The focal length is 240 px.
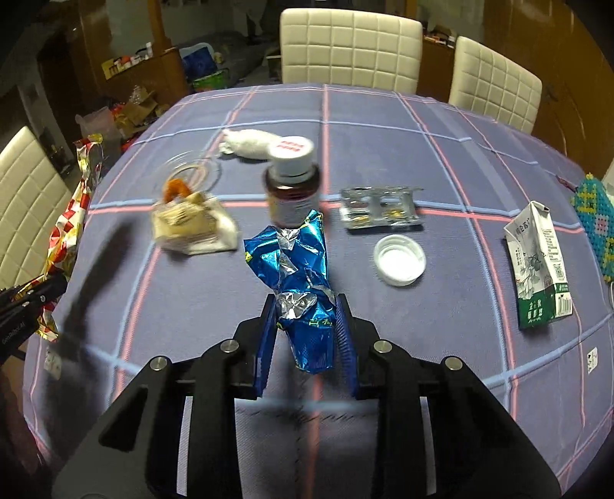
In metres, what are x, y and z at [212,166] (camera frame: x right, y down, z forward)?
(-0.111, -0.094, 0.254)

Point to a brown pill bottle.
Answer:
(292,184)

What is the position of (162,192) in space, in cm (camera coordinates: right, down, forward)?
(-16.7, -6.2, 23.3)

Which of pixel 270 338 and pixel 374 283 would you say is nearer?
pixel 270 338

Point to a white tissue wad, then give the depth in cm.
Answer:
(250, 144), 23.7 cm

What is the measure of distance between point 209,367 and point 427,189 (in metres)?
0.25

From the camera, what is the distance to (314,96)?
14.76 inches

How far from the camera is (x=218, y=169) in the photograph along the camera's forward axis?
249 millimetres

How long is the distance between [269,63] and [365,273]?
133.32 inches

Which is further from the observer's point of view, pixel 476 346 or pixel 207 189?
pixel 207 189

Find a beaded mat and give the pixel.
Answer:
(595, 227)

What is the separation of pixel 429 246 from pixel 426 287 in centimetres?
4.0

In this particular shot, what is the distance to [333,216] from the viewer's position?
20.4cm

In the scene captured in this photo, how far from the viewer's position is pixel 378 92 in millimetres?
406

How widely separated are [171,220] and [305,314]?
0.433 ft

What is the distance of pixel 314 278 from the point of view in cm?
10.8

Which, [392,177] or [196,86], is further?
[196,86]

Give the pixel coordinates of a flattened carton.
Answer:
[537, 265]

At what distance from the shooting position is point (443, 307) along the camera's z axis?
0.15 m

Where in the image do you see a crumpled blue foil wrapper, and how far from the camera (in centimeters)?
(299,265), 11.1 centimeters

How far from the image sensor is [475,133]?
326mm

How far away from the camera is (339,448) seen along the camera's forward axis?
0.10 meters

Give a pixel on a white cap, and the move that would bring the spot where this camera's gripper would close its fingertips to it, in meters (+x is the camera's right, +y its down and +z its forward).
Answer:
[399,259], offset (0.070, -0.026, 0.043)
